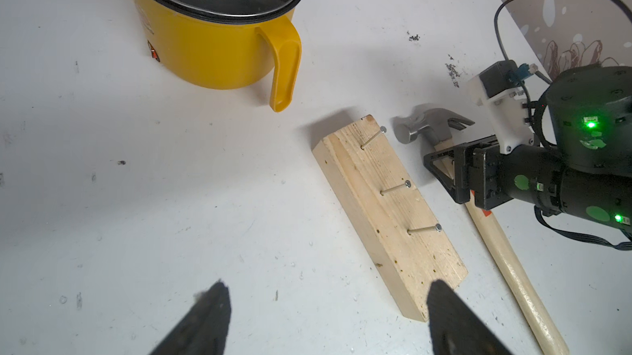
planar end effector move to the handle near (279,33)	Left by 43 millimetres, up by 57 millimetres.
L/R offset from the jaws to the wooden block near (417,259)	Right by 94 millimetres.
distance camera to the nail near (431,228)	271 millimetres.
